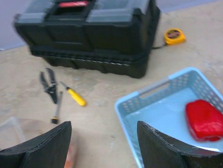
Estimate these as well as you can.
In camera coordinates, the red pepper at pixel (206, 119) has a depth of 32.0 centimetres.
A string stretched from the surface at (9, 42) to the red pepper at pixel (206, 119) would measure 88.7 centimetres.
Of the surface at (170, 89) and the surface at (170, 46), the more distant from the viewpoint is the surface at (170, 46).
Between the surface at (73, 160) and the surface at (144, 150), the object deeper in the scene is the surface at (73, 160).
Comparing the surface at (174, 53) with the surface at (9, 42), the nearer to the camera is the surface at (174, 53).
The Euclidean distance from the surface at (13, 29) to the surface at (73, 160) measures 64.2 centimetres.
